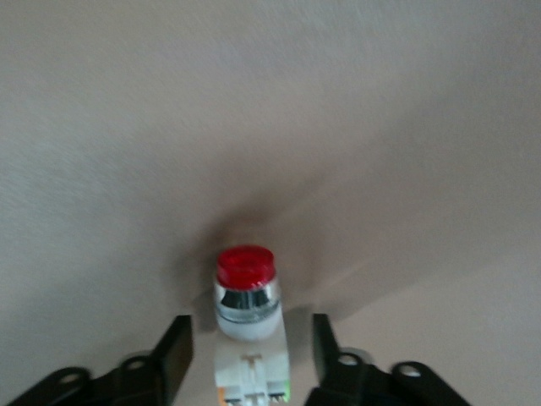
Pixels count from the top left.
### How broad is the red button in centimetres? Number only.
2.2

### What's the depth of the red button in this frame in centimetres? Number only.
12.9

